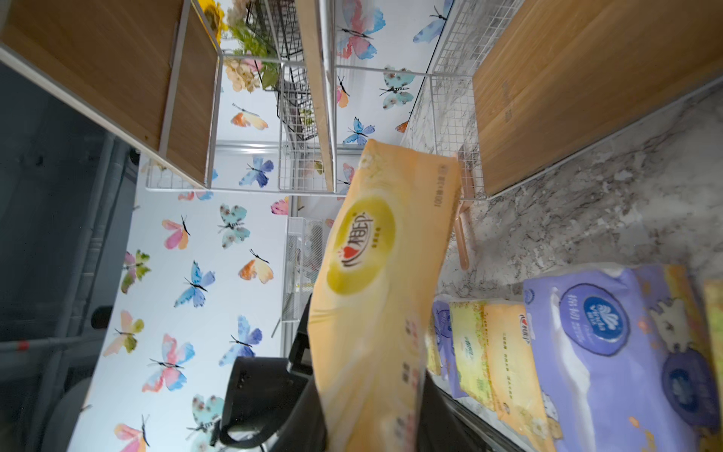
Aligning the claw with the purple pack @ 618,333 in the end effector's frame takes 16.1 cm to the right and 4.1 cm down.
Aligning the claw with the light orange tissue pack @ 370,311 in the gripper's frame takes 0.1 cm to the right and 3.5 cm up.
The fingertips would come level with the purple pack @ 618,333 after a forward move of 5.3 cm.
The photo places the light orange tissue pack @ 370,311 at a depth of 7.2 cm.
